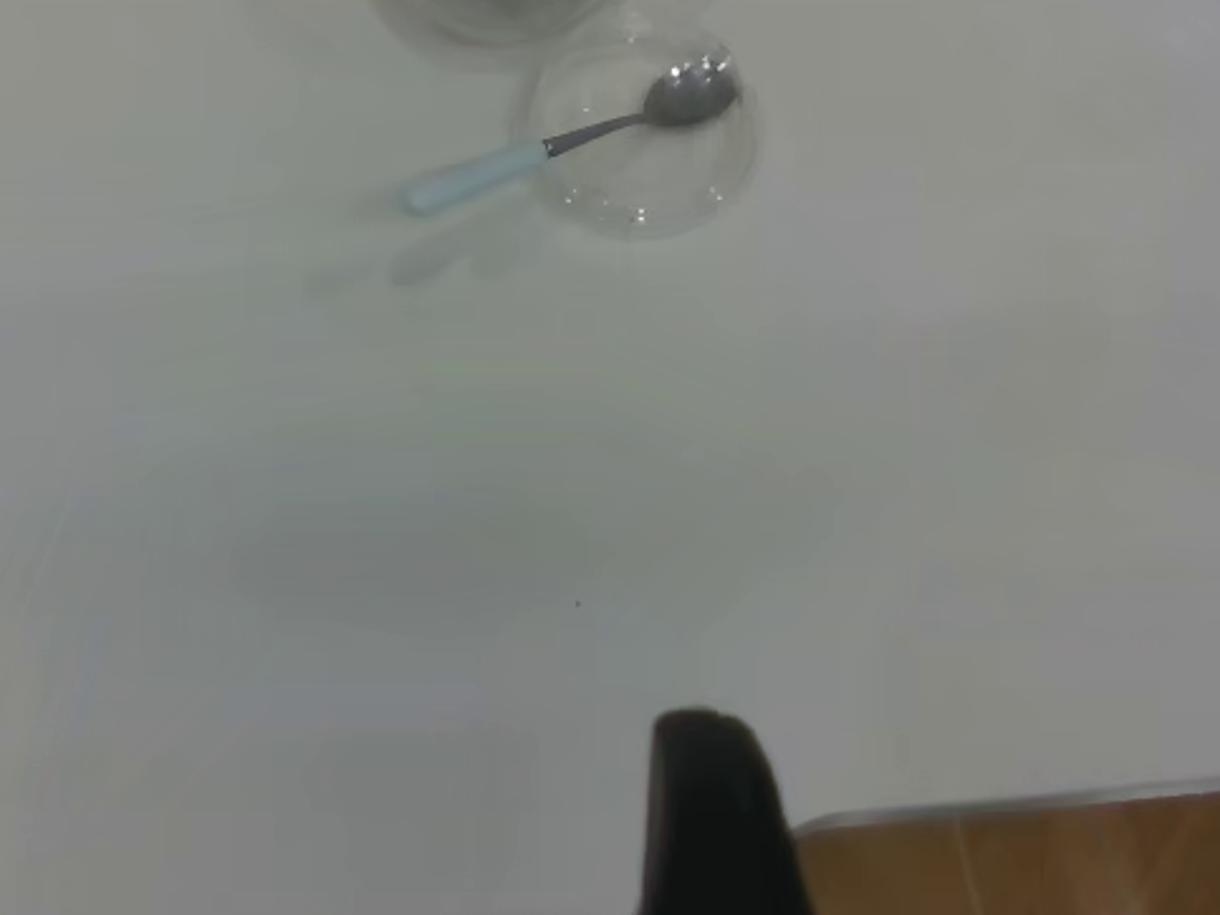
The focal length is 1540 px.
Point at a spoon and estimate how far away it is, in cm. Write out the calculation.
Pixel: (690, 94)
Edges: (402, 190), (735, 79)
Span in the image = sqrt((735 - 402)^2 + (190 - 79)^2) = 351 px
True span ≈ 13.1 cm
Depth = focal length * true span / span in the image = 1540 * 13.1 / 351 = 57.5 cm
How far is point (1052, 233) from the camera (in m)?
0.547
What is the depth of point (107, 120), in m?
0.571
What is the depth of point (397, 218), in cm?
55.2
